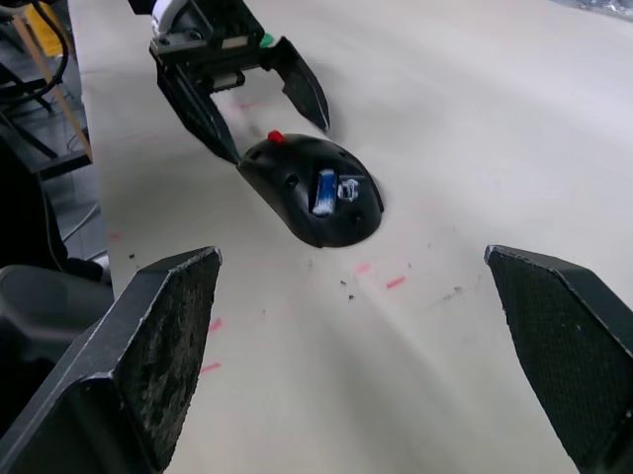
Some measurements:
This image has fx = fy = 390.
The camera's distance to pixel x=303, y=319 comes out to 7.5 inches.
The distance from pixel x=204, y=282 to the battery at x=324, y=190 is 5.6 inches.
The battery at x=324, y=190 appears at a camera distance of 8.8 inches.
Pixel x=184, y=319 and pixel x=341, y=410 sit about 4.1 inches from each other.
